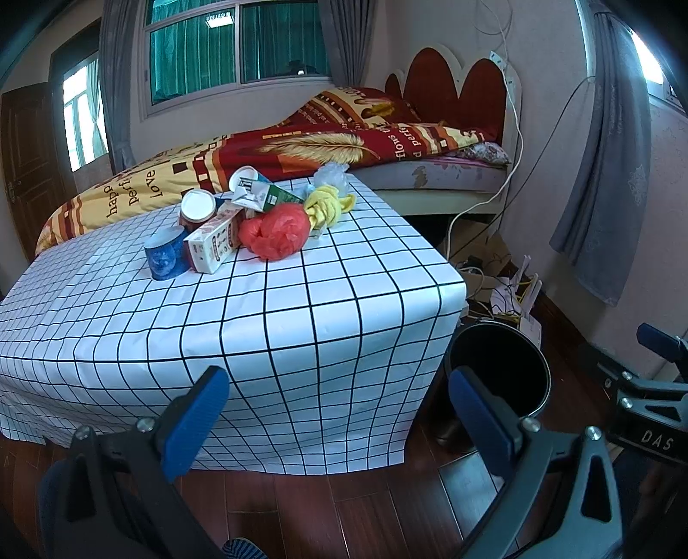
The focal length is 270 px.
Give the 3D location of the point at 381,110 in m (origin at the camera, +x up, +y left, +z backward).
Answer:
(1.052, -0.257, -1.239)

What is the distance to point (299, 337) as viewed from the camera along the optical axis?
24.5 cm

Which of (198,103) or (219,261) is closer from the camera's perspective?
(219,261)

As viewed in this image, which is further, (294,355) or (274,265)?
(274,265)

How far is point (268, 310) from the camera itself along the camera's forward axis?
0.253 m

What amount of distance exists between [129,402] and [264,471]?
375mm

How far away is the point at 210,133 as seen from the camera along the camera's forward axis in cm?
164.2

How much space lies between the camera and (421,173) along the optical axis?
2.521ft

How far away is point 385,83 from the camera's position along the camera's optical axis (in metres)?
1.600

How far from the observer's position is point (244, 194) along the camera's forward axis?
31.0 cm

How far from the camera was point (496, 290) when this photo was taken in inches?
34.44

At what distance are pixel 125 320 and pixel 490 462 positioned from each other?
1.205 ft

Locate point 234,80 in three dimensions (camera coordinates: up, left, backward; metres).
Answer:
(1.696, 0.815, -1.468)

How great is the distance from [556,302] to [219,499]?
1.234 m

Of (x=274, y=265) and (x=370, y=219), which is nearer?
(x=274, y=265)

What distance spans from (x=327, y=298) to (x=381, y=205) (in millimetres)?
277

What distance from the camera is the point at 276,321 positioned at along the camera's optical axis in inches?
9.65

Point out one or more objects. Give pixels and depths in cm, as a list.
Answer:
- checked table [301,301]: 26.1 cm
